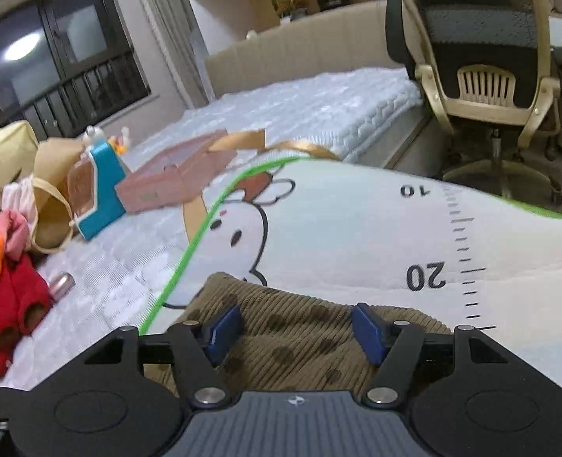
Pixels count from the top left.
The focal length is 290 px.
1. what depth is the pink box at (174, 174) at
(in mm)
about 467 mm
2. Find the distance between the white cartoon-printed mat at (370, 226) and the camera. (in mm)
about 259 mm
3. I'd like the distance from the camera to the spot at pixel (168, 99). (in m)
about 2.433 m
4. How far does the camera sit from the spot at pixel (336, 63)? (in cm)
about 124.7 cm
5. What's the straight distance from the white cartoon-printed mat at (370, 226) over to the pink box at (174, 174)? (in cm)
about 34.7 cm
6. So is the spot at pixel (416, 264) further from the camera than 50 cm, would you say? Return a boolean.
false
